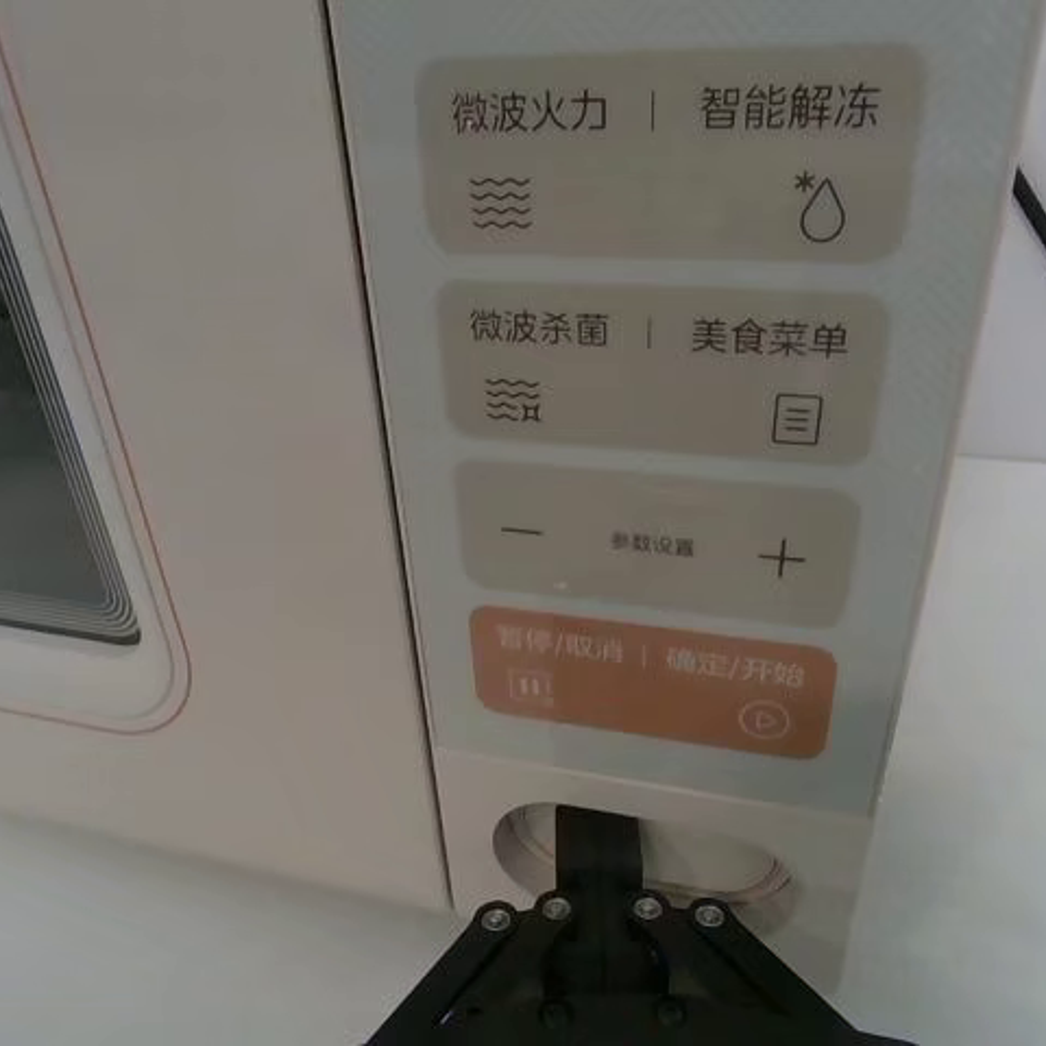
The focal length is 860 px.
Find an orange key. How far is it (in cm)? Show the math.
Position in the image: (657, 683)
Edges: (474, 660), (831, 706)
Apparent span = √((831 - 474)² + (706 - 660)²) = 360 px
Actual span ≈ 5.8 cm
Depth = focal length × actual span / apparent span = 860 × 5.8 / 360 = 13.9 cm
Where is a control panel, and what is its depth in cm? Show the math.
Position in the image: (652, 436)
Edges: (386, 407), (959, 407)
Apparent span = 959 - 386 = 573 px
Actual span ≈ 7.7 cm
Depth = focal length × actual span / apparent span = 860 × 7.7 / 573 = 11.6 cm
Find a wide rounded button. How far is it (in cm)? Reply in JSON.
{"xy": [728, 857], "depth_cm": 16.4}
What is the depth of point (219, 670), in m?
0.17
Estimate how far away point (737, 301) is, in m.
0.10
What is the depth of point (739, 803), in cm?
14.6
